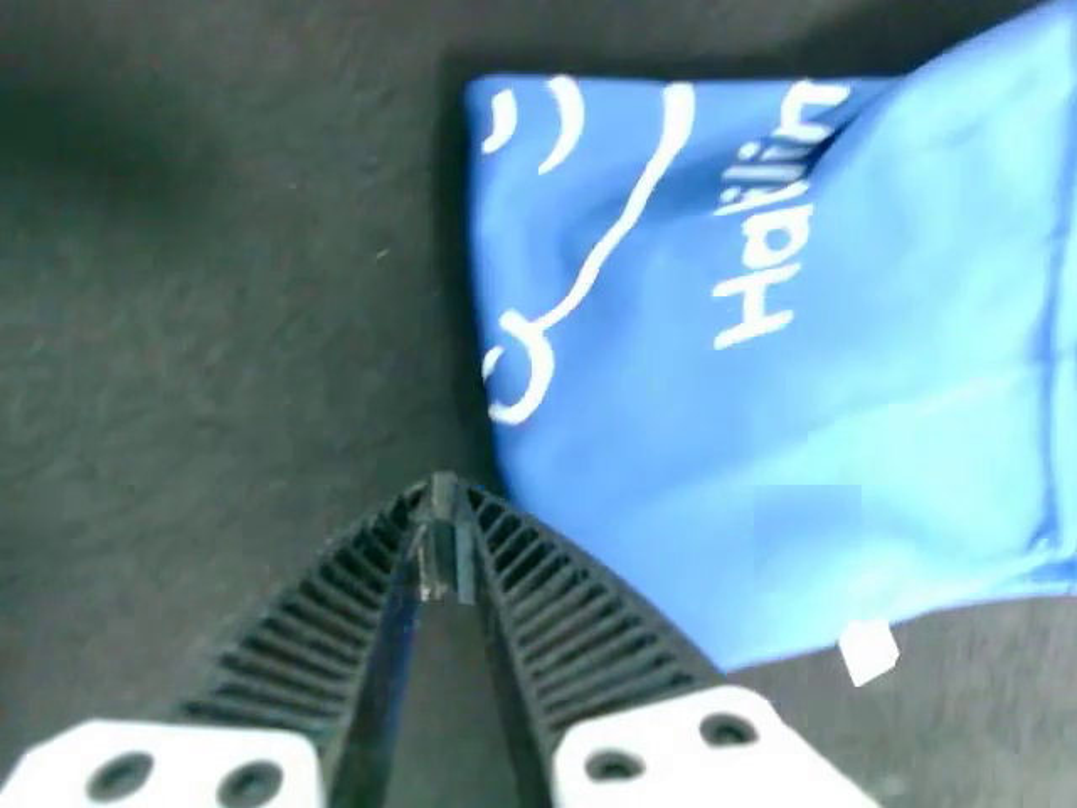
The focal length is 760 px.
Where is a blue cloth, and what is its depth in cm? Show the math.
Location: (776, 303)
Endpoints: (764, 81), (836, 637)
Size in the image = √((836 - 764)² + (637 - 81)²) = 561 px
Physical size ≈ 12.8 cm
Distance from the camera = focal length · physical size / size in the image = 760 · 12.8 / 561 = 17.3 cm
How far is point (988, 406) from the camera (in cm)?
18.3
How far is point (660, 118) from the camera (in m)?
0.165
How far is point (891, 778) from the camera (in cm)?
20.8
